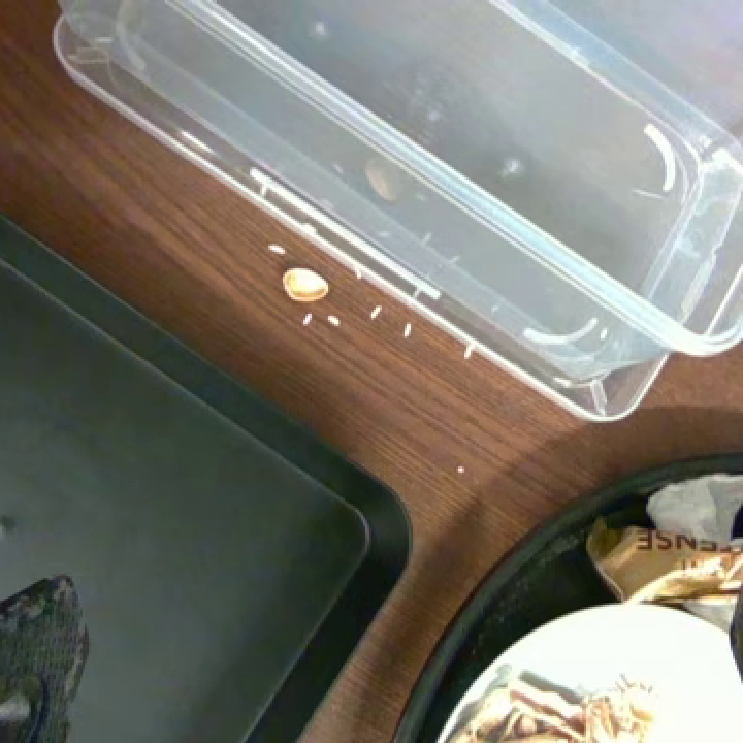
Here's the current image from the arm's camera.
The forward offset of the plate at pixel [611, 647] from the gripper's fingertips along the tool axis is 13 centimetres.
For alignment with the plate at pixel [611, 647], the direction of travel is right.
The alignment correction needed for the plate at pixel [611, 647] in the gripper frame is 8 centimetres right and 16 centimetres down.
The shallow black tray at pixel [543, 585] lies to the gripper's right.
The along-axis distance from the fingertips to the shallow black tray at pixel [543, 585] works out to 16 centimetres.
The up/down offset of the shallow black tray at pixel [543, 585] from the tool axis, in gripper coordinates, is 14 centimetres down.
